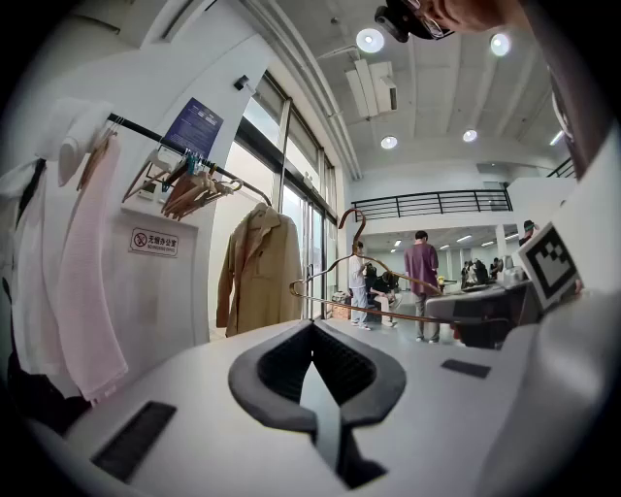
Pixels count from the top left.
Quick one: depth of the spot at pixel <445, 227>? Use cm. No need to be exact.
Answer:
The camera is separated from the spot at pixel <445, 227> by 347 cm.
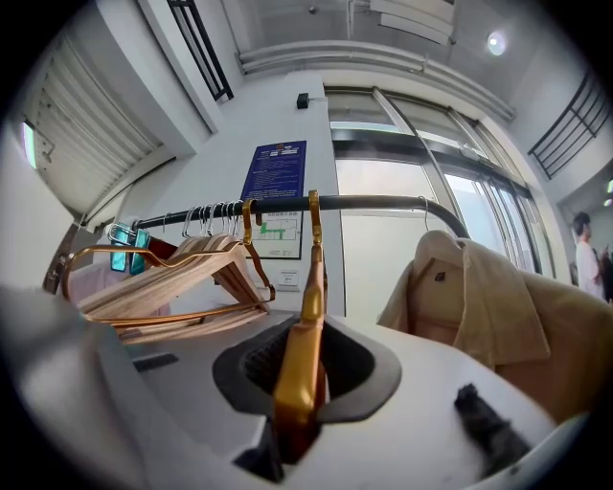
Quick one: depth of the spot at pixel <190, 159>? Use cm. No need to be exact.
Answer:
The camera is separated from the spot at pixel <190, 159> by 90 cm.
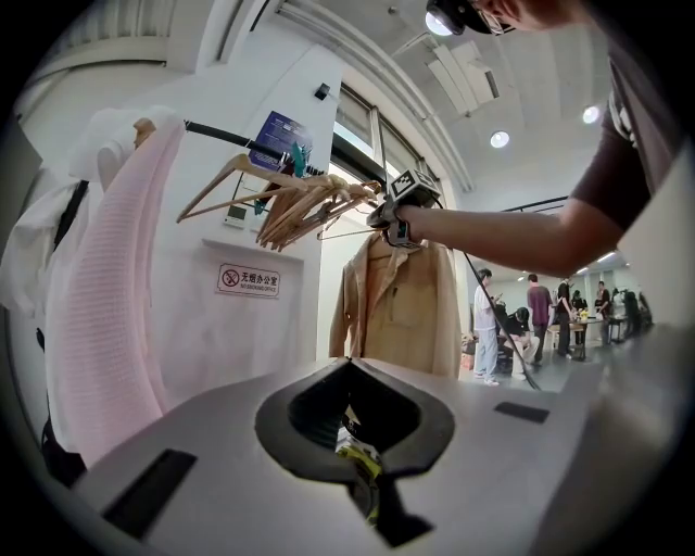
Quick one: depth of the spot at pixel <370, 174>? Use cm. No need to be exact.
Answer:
The camera is separated from the spot at pixel <370, 174> by 162 cm.
